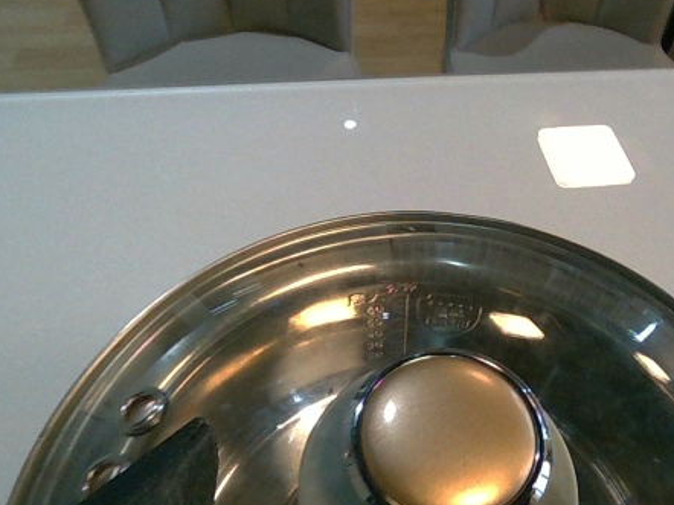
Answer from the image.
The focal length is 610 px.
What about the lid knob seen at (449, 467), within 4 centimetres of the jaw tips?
yep

